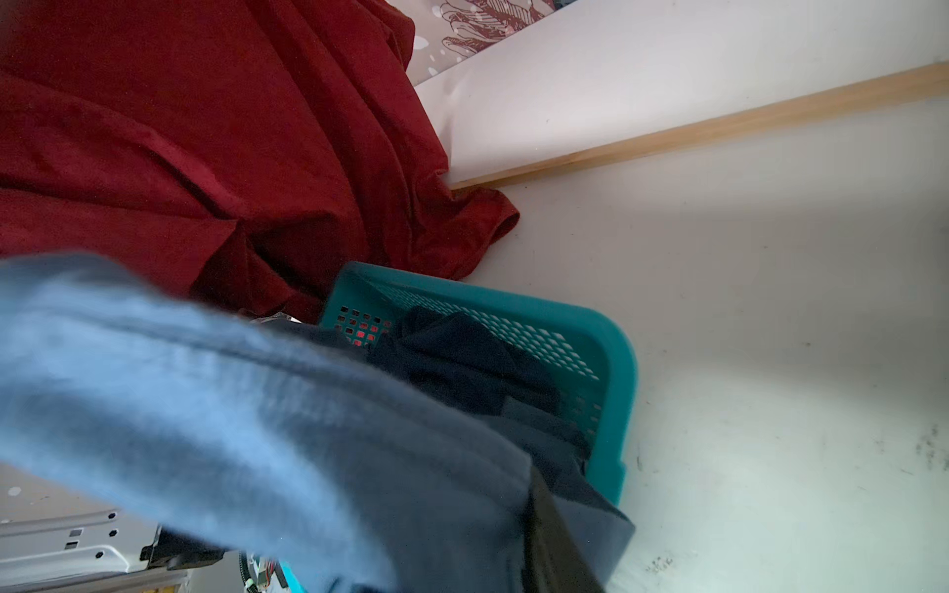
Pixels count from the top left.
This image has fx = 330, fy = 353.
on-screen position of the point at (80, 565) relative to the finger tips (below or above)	Below.
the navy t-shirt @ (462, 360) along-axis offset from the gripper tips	0.165 m.
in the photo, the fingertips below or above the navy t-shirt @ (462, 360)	Below.
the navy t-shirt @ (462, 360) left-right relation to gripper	Left.
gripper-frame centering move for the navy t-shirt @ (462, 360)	0.013 m left / 0.084 m down.
